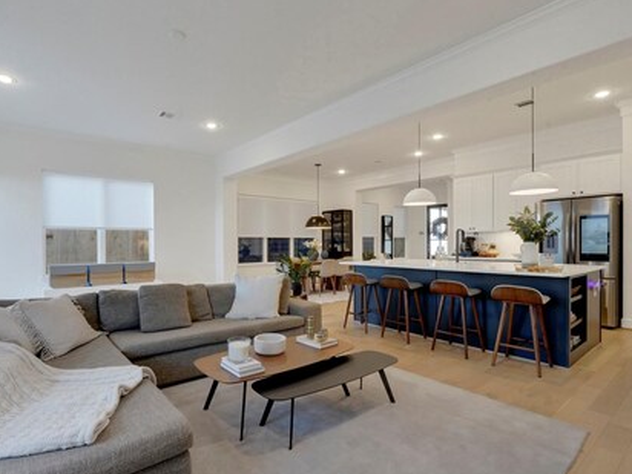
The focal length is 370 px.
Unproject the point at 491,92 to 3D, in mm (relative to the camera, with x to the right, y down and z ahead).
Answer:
(1394, -1156, 3126)

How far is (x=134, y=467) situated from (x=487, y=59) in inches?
137

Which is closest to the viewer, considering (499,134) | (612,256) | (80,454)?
(80,454)

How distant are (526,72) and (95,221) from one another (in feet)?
18.5

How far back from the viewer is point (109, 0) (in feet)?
7.81

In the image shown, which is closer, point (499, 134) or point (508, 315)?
point (508, 315)

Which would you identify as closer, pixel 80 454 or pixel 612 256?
pixel 80 454

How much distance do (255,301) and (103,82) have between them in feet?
8.83

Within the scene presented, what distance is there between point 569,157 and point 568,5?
11.9 feet

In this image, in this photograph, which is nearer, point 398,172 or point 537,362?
point 537,362

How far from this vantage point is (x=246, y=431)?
2296mm

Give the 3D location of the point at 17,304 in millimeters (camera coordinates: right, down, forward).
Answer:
(-2298, 521, 2614)

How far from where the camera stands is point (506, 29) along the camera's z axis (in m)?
2.89

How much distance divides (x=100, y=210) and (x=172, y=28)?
3.72 m

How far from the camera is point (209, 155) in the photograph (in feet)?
21.6

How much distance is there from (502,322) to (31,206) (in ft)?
19.5

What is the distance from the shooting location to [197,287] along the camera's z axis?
12.6 ft

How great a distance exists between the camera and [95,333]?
2.98 metres

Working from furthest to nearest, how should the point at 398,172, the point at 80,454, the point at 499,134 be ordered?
the point at 398,172 > the point at 499,134 > the point at 80,454

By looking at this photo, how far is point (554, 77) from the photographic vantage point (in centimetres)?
292

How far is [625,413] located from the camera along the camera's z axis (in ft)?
8.84

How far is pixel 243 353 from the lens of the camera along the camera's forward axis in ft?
7.62

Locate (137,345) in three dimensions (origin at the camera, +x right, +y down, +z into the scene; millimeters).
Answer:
(-1460, 887, 2828)
